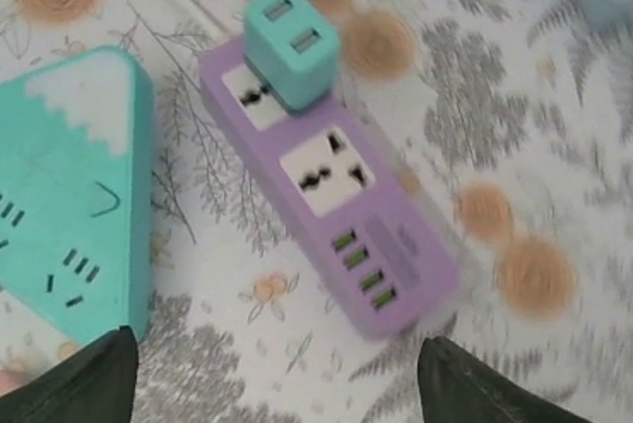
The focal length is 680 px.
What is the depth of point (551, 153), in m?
0.352
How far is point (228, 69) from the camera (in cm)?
32.0
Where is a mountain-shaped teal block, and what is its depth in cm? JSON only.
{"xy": [28, 172], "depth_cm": 29.5}
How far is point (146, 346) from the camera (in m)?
0.319
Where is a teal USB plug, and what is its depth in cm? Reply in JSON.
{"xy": [289, 43], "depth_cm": 27.4}
